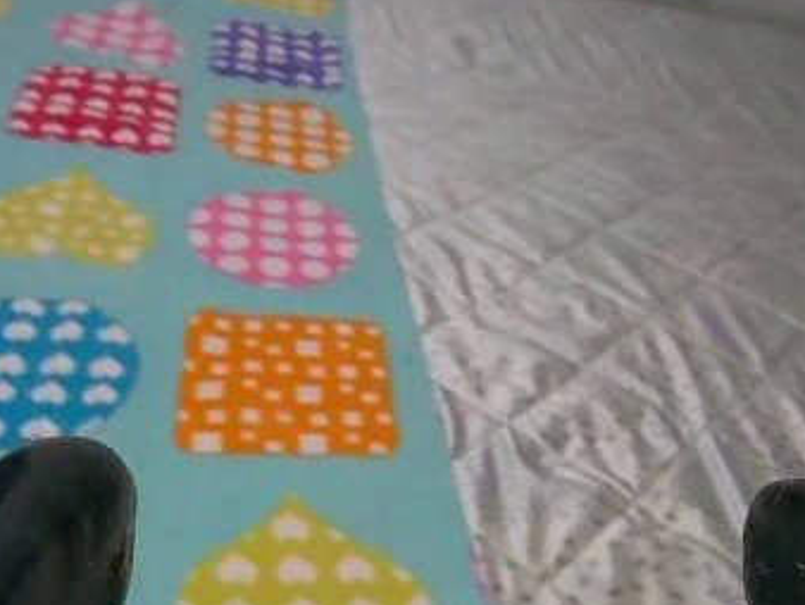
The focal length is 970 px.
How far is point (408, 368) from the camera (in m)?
0.641
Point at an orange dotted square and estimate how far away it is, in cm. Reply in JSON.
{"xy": [275, 387], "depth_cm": 60.2}
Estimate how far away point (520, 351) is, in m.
0.677
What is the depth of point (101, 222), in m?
0.698
